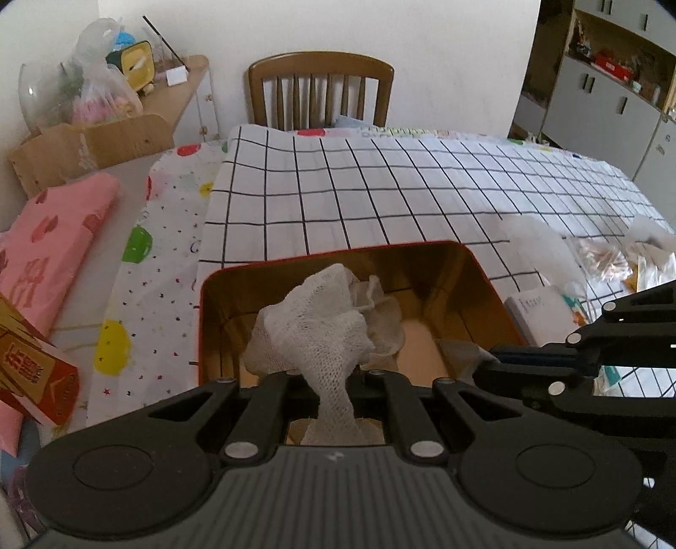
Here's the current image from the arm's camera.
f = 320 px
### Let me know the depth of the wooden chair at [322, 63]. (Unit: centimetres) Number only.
79.9

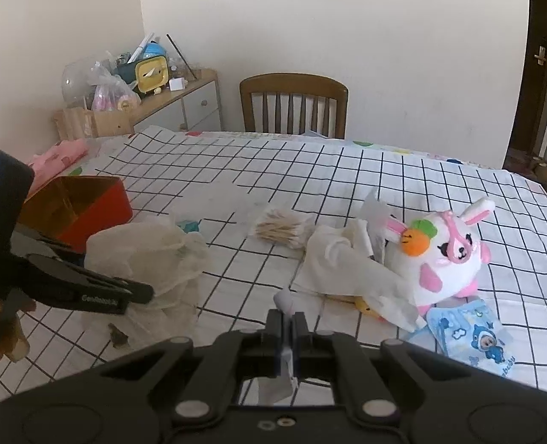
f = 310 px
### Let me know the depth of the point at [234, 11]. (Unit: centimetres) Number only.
107.8

